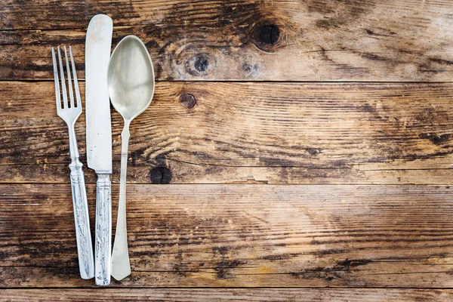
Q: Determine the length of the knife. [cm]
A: 23.9 cm
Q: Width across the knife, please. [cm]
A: 2.0 cm
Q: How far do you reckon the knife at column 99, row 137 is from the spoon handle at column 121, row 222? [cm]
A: 7.8 cm
